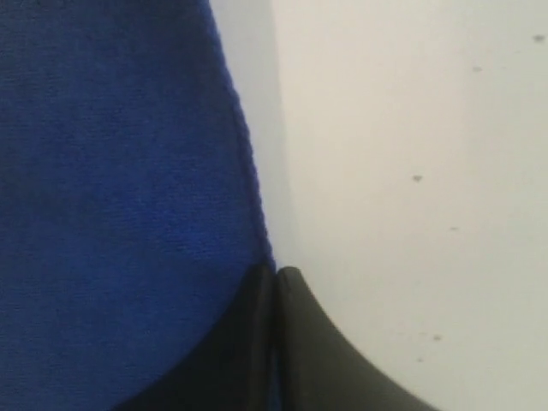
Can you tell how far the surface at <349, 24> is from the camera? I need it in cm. Estimated at 11.8 centimeters.
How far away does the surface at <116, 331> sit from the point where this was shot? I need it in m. I'd say 0.125 meters.
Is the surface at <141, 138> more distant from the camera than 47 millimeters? Yes
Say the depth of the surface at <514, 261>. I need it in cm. Maybe 12.4 centimeters.
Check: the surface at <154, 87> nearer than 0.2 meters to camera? Yes
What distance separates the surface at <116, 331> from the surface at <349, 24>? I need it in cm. Approximately 11.1 centimeters.
